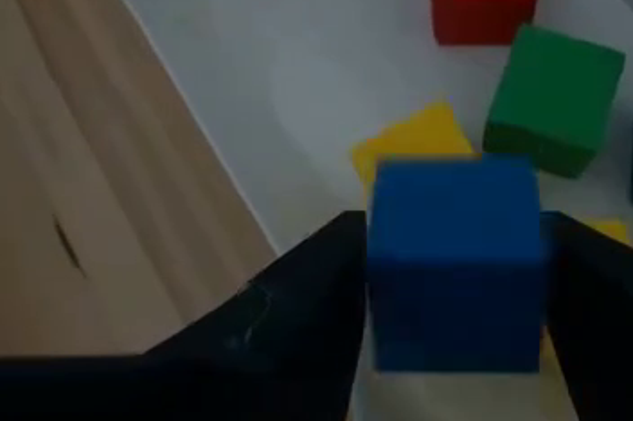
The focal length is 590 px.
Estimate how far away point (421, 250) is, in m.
0.09
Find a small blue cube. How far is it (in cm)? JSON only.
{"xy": [457, 240], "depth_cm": 9.0}
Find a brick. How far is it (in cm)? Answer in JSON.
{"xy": [552, 101], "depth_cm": 15.0}
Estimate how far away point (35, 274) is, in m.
0.20
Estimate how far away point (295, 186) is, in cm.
18.5
